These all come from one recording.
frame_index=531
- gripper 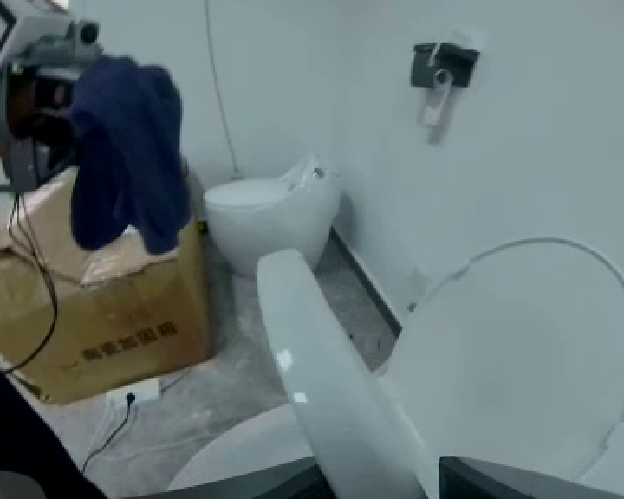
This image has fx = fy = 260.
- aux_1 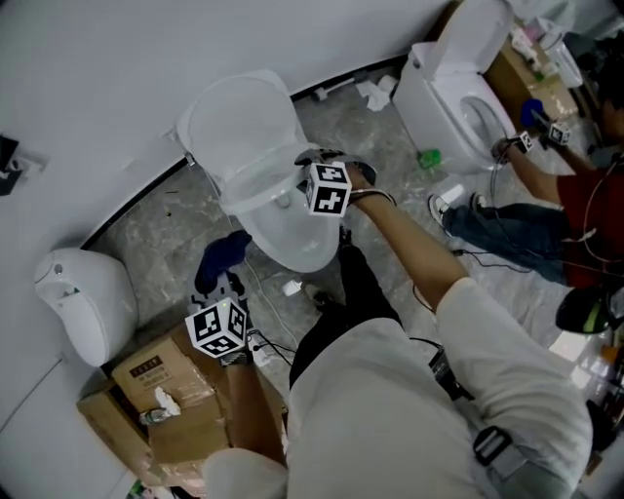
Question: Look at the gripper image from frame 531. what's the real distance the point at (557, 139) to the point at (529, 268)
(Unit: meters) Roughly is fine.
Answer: 0.39 m

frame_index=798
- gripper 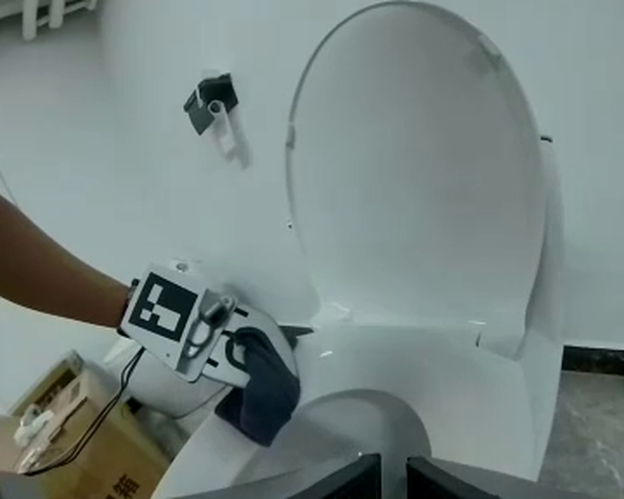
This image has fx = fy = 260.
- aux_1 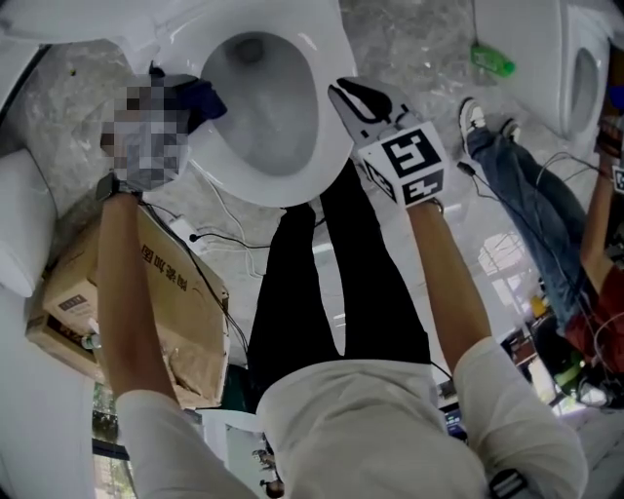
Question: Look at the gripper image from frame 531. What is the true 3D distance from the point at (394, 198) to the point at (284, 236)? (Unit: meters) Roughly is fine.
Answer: 0.50 m

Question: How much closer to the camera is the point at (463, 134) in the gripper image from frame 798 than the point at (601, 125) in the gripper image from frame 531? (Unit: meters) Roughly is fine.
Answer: 0.06 m

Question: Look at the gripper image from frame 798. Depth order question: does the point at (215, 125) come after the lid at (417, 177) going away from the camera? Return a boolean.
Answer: true

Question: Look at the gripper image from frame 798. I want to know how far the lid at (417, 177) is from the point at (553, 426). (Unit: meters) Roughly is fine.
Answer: 0.62 m

